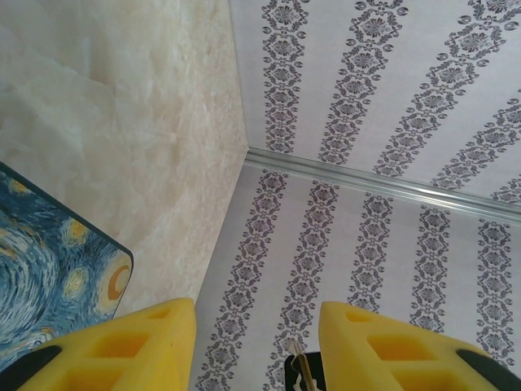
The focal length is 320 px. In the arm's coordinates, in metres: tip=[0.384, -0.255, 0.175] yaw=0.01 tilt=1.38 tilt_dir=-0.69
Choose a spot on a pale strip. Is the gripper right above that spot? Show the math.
Pale strip: pixel (303, 368)
Spot straight below the gripper: (10, 244)
Error right in the picture ~ -0.012 m, after correcting for the viewing angle (in raw pixels, the point is right of the landing spot)
Error up in the picture ~ -0.115 m
Picture right, in the arm's axes = (cos(yaw), sin(yaw)) = (cos(0.01), sin(0.01)) = (1.000, 0.010)
Picture up, in the arm's axes = (-sin(yaw), cos(yaw)) = (-0.010, 1.000)
Move = error right * picture right + error up * picture up = -0.012 * (1.000, 0.010) + (-0.115) * (-0.010, 1.000) = (-0.011, -0.115) m
New position = tip + move = (0.384, -0.255) + (-0.011, -0.115) = (0.373, -0.370) m
Length of the move = sqrt((-0.011)**2 + (-0.115)**2) = 0.116 m
Lined up (within 0.02 m)? 0.116 >= 0.02, so no
